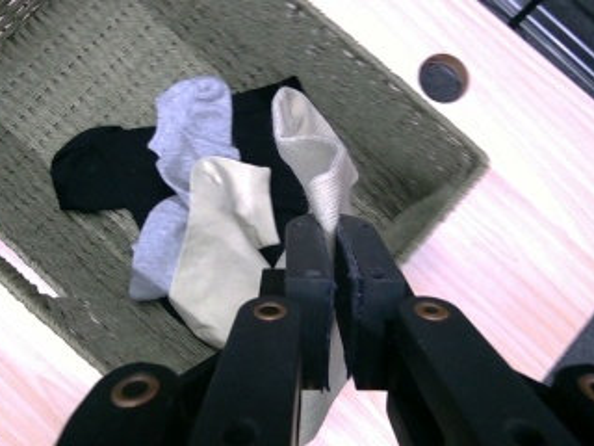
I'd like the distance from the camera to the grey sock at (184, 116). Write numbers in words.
Thirty-four centimetres.
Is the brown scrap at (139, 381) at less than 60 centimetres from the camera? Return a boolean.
Not in the image.
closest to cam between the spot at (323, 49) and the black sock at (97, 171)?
The spot at (323, 49).
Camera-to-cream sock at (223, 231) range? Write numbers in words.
Thirty-two centimetres.
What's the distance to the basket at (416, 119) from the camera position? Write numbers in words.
Twenty-seven centimetres.
